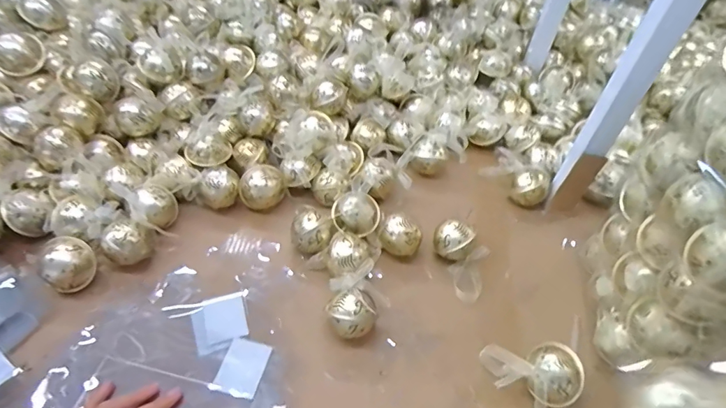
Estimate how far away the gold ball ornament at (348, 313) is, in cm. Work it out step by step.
Endpoints: (326, 313), (377, 313)
Real size ≈ 5.6 cm
Apparent size = 377 - 326 = 51 px
Focal length ≈ 460 px
Distance from the camera = focal length × real size / apparent size = 460 × 5.6 / 51 = 50.5 cm
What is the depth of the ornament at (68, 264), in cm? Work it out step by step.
Endpoints: (38, 264), (97, 264)
Real size ≈ 6.9 cm
Apparent size = 97 - 38 = 59 px
Distance from the camera = focal length × real size / apparent size = 460 × 6.9 / 59 = 53.8 cm
